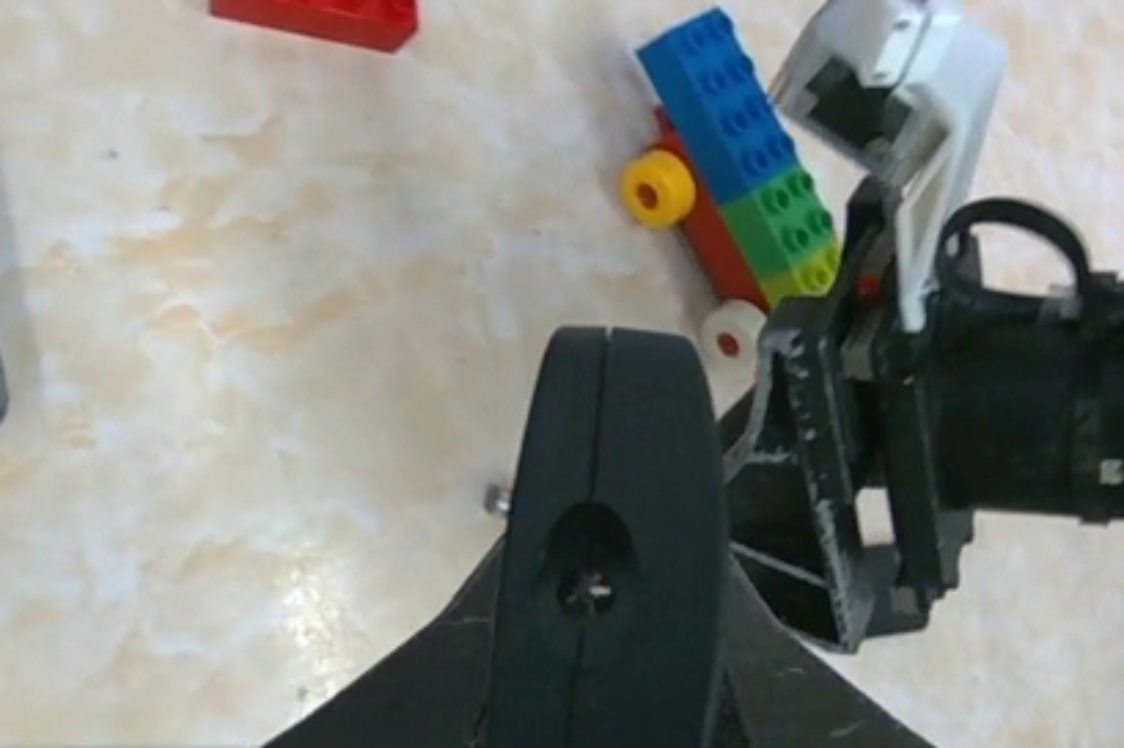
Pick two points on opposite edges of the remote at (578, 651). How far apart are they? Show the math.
Real span ≈ 1.4 cm
Edge pixels: (493, 640), (719, 671)
Span in pixels = √((719 − 493)² + (671 − 640)²) = 228 px
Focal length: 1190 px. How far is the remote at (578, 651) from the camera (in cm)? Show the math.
Depth = focal length × real span / span in pixels = 1190 × 1.4 / 228 = 7.3 cm
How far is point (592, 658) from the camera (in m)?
0.068
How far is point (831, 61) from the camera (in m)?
0.265
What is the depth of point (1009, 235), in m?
0.615
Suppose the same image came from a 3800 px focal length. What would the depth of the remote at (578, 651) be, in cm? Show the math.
Depth = focal length × real span / span in pixels = 3800 × 1.4 / 228 = 23.3 cm
